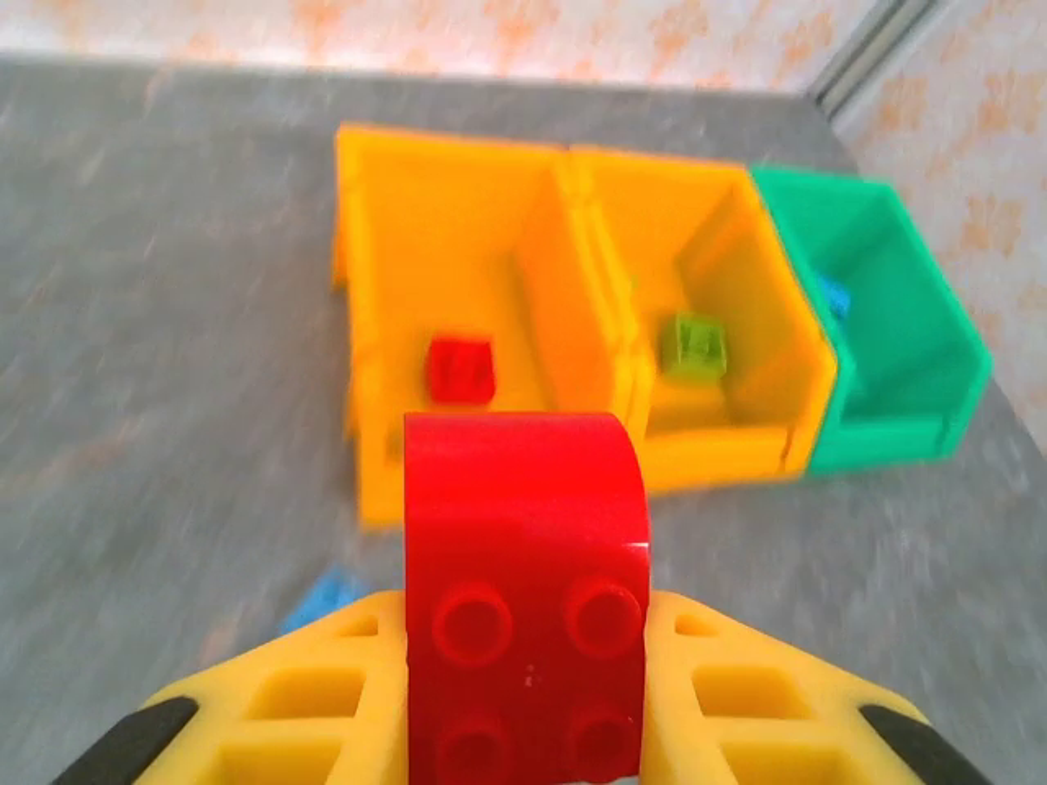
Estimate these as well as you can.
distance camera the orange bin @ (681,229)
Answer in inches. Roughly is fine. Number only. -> 16
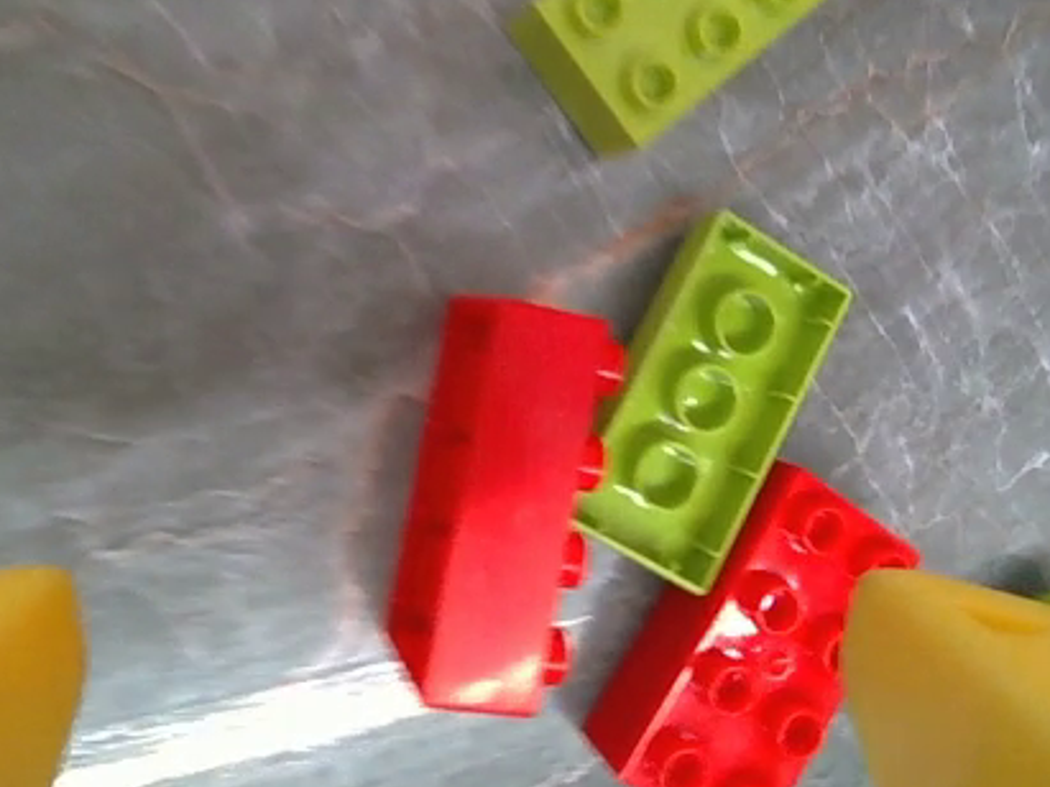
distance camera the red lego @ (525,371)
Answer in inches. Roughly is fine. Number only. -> 6
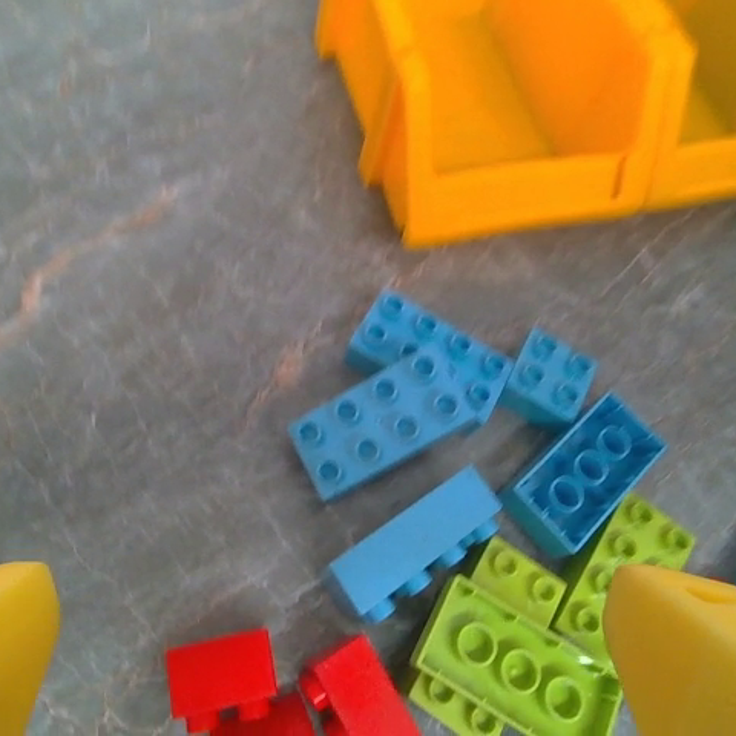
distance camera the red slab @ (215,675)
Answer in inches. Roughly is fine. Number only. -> 7
